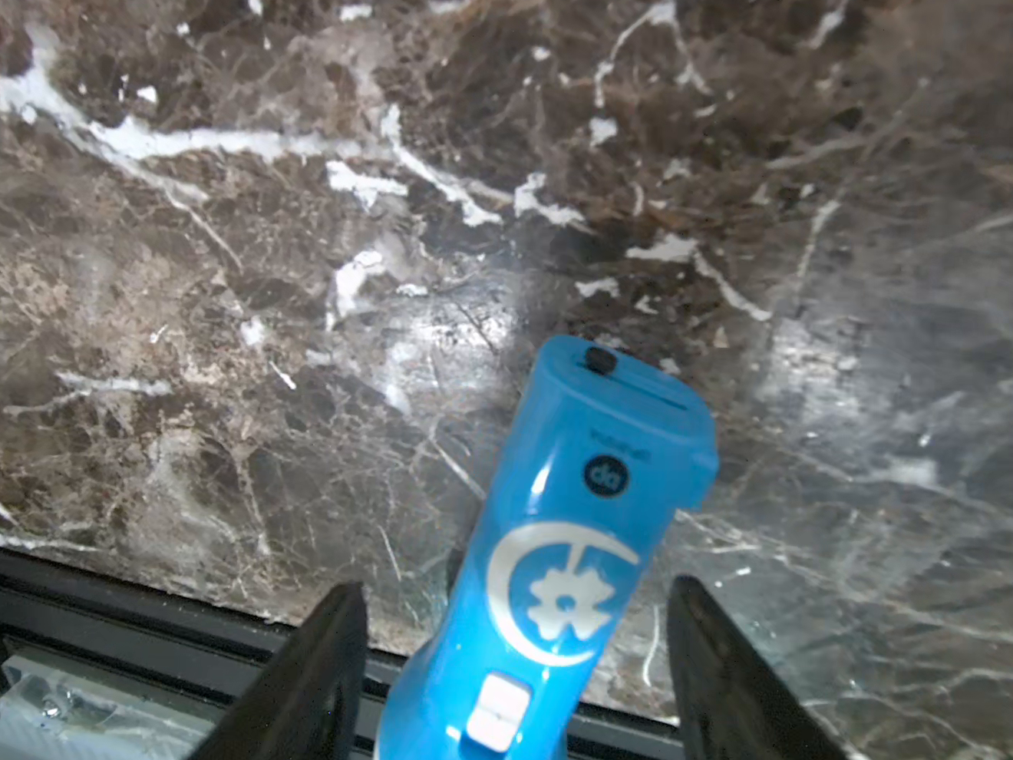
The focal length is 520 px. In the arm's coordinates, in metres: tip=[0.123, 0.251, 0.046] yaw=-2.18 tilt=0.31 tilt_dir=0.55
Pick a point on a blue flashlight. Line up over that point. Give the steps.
Blue flashlight: at (580, 533)
Spot straight below the gripper: (526, 586)
Offset right in the picture ≈ 0.010 m
Offset up in the picture ≈ 0.013 m
Picture right, in the arm's axes = (cos(yaw), sin(yaw)) = (cos(-2.18), sin(-2.18)) = (-0.572, -0.820)
Picture up, in the arm's axes = (-sin(yaw), cos(yaw)) = (0.820, -0.572)
Move = offset right · picture right + offset up · picture up = 0.010 · (-0.572, -0.820) + 0.013 · (0.820, -0.572) = (0.005, -0.016) m
Goal = tip + move = (0.123, 0.251) + (0.005, -0.016) = (0.128, 0.235) m
Distance to move = √(0.005² + (-0.016)²) = 0.017 m
Lined up to begin with (within 0.02 m)? 0.017 < 0.02, so yes
